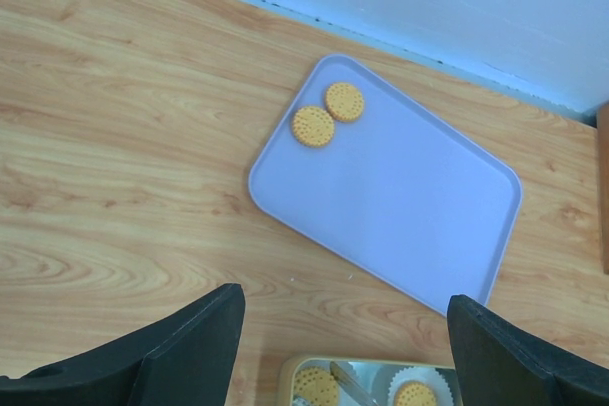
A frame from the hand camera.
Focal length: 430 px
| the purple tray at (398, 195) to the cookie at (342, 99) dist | 12.9 centimeters |
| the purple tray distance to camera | 50.8 centimeters |
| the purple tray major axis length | 31.3 centimeters |
